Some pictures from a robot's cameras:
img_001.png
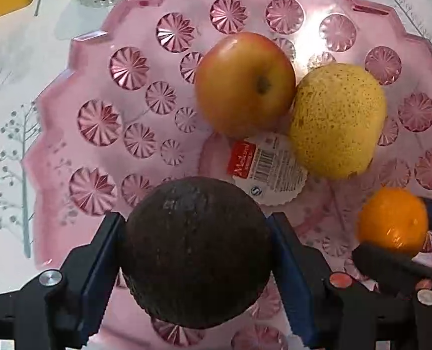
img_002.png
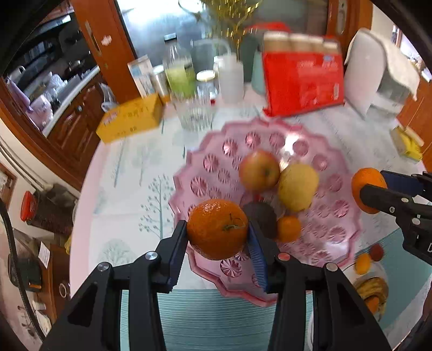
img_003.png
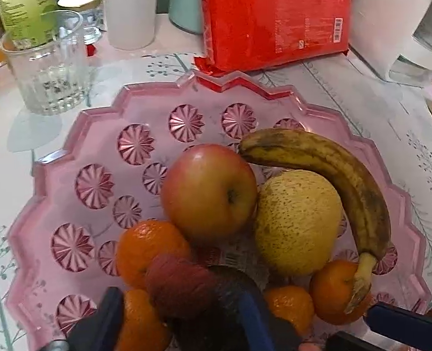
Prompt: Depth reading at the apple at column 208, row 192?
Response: 6.4 inches

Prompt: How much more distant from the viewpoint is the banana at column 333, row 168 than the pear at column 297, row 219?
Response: 1.2 inches

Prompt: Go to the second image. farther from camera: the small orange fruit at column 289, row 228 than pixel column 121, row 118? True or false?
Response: False

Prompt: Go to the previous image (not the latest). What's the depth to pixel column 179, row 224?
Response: 4.3 inches

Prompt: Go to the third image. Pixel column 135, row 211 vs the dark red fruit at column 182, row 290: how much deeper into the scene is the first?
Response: 2.9 inches

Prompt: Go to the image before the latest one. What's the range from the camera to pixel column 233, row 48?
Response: 14.5 inches

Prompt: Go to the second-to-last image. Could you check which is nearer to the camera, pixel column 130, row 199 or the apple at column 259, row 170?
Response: The apple at column 259, row 170

